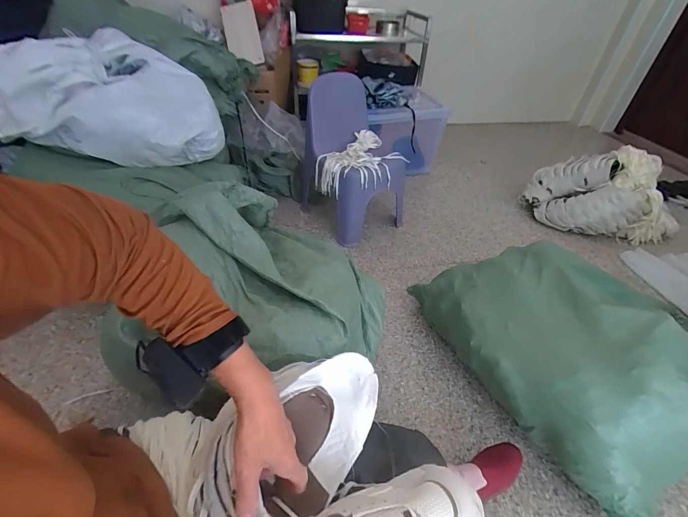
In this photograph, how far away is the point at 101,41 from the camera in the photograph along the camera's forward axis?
107.2 centimetres

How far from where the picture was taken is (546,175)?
1543mm

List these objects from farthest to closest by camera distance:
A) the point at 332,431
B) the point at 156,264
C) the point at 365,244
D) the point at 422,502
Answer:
the point at 365,244 → the point at 332,431 → the point at 422,502 → the point at 156,264

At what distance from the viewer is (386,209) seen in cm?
162.1

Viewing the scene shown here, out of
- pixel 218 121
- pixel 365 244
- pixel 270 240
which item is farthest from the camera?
pixel 365 244

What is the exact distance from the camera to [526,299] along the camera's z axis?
2.865 feet

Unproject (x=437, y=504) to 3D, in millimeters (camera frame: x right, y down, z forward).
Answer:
(109, 289, 389)

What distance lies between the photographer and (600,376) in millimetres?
683

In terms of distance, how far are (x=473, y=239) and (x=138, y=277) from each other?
54.27 inches

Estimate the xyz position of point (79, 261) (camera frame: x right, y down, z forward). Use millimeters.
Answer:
(-211, 2, 263)

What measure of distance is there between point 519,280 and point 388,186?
622mm

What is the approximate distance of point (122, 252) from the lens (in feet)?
0.974

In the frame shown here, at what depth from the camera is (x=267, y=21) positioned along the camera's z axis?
169.1 centimetres

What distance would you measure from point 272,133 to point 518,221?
1.253 m

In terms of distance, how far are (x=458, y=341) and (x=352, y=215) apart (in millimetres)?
732

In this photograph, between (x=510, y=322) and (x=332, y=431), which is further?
(x=510, y=322)

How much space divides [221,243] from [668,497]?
1.169m

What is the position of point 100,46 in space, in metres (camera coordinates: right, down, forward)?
(-0.786, -0.685, 1.066)

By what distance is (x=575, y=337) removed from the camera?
0.751 meters

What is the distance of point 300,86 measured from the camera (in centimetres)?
181.9

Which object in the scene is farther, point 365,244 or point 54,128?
point 365,244

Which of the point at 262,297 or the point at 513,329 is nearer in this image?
the point at 262,297

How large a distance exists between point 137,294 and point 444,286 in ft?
2.885
